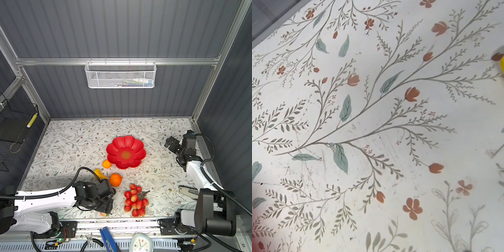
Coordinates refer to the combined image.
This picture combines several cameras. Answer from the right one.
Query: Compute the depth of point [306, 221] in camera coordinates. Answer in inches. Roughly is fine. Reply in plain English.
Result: Roughly 10 in.
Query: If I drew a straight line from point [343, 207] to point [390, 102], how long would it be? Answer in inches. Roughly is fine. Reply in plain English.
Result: Close to 4 in.
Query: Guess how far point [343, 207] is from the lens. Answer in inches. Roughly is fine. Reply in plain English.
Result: Roughly 10 in.
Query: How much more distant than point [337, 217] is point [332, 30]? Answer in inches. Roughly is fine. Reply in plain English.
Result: by 3 in
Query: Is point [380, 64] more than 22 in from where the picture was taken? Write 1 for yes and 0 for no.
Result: 0
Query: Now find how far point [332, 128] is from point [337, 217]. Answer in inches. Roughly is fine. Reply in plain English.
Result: Somewhere around 4 in.
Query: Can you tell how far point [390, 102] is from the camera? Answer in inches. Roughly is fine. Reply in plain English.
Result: The camera is 11 in from point [390, 102].
